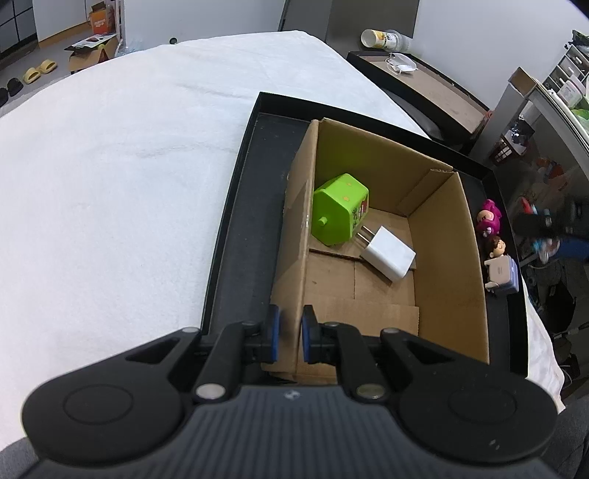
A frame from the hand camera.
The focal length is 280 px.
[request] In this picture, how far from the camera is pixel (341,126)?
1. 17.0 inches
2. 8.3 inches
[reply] 2
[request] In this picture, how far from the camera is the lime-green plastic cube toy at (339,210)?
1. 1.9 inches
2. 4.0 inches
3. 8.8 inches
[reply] 3
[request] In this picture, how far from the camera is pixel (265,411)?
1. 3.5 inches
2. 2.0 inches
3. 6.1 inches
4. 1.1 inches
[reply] 2
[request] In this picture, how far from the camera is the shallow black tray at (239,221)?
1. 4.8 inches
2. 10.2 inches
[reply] 2
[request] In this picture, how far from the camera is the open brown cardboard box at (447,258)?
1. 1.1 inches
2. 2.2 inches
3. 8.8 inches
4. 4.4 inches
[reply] 3
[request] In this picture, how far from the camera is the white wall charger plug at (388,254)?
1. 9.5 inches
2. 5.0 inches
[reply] 1
